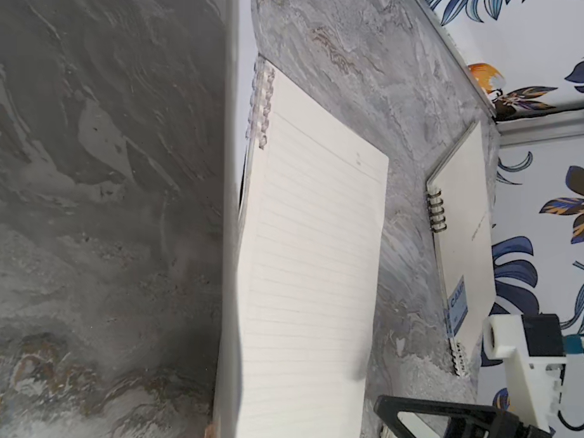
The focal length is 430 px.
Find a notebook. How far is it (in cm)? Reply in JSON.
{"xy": [458, 205], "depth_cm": 52.3}
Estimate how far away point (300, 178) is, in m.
0.30
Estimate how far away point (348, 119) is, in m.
0.34
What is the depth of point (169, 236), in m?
0.22
